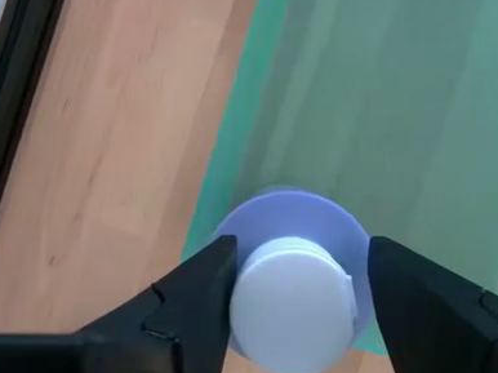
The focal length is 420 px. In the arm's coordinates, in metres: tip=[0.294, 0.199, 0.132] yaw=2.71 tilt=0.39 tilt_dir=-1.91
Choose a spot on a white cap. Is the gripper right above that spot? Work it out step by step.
White cap: pixel (292, 300)
Going straight down, the gripper lands at: (301, 253)
Error right in the image ≈ -0.003 m
Error up in the image ≈ -0.007 m
Image right, in the arm's axes = (cos(yaw), sin(yaw)) = (cos(2.71), sin(2.71)) = (-0.908, 0.418)
Image up, in the arm's axes = (-sin(yaw), cos(yaw)) = (-0.418, -0.908)
Move = error right × image right + error up × image up = -0.003 × (-0.908, 0.418) + (-0.007) × (-0.418, -0.908) = (0.006, 0.005) m
New position = tip + move = (0.294, 0.199) + (0.006, 0.005) = (0.300, 0.204) m
Length of the move = √(0.006² + 0.005²) = 0.008 m
Lined up (within 0.02 m)? 0.008 < 0.02, so yes
